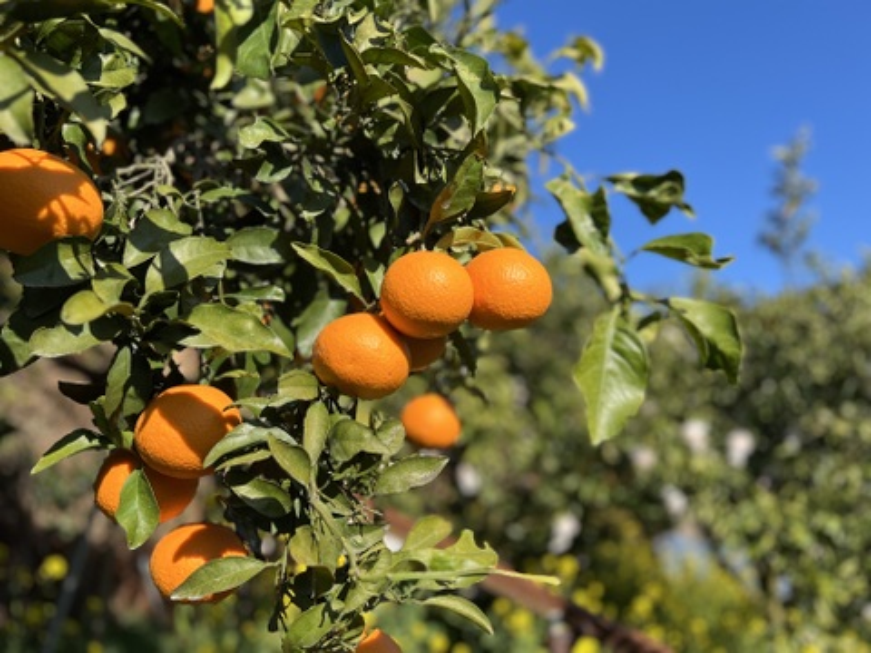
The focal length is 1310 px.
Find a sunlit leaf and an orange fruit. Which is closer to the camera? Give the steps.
Sunlit leaf: pixel (612, 376), depth ≈ 91.5 cm
Orange fruit: pixel (184, 428), depth ≈ 73.5 cm
Comparison: 73.5 < 91.5
Answer: orange fruit
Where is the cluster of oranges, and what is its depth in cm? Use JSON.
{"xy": [427, 327], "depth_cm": 75.9}
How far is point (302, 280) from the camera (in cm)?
93.0
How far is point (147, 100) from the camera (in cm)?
103.6
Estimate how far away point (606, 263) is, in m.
0.972
